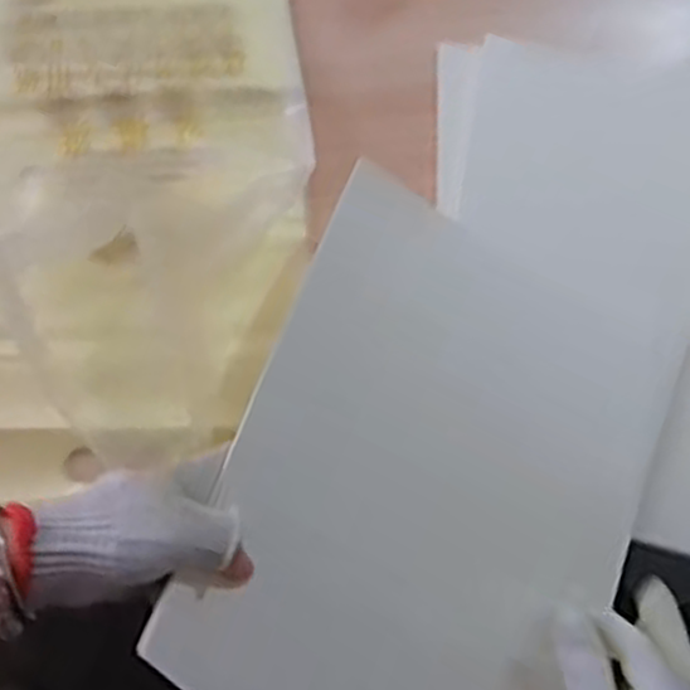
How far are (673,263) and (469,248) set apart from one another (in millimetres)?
138

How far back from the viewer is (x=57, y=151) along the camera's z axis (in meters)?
0.67

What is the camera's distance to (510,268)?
707 mm

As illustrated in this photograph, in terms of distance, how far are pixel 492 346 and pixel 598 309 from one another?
7.7cm

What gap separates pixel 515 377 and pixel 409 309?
85 millimetres

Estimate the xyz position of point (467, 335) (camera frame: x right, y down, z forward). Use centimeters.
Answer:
(8.5, -1.0, 69.5)

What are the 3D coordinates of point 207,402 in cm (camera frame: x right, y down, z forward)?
(-9.5, 3.8, 62.2)

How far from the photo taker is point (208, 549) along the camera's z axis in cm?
44.8

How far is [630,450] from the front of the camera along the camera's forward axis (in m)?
0.66

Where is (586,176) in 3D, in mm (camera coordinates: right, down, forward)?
(180, -132, 730)

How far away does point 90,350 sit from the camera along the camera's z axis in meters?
0.61

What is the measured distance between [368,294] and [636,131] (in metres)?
0.26

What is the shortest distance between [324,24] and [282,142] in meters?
0.13

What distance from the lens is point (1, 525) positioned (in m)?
0.43

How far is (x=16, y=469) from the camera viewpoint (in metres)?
0.61

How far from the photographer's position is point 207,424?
61.5 cm

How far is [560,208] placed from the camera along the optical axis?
2.358 ft
